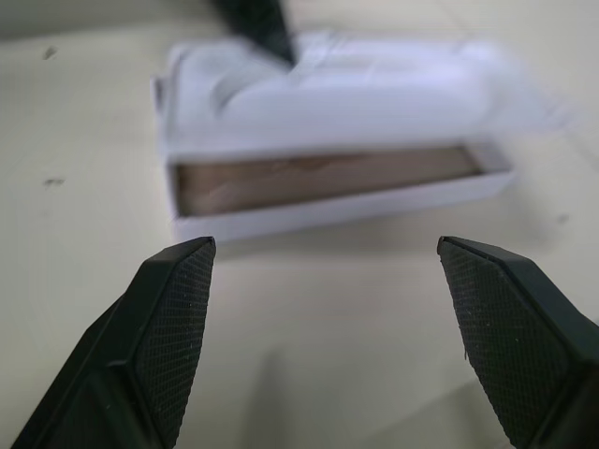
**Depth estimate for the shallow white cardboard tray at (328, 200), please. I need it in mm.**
Approximately 181mm.

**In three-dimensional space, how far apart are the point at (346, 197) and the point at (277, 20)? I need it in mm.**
Approximately 87mm.

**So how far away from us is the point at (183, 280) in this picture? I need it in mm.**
Approximately 76mm.

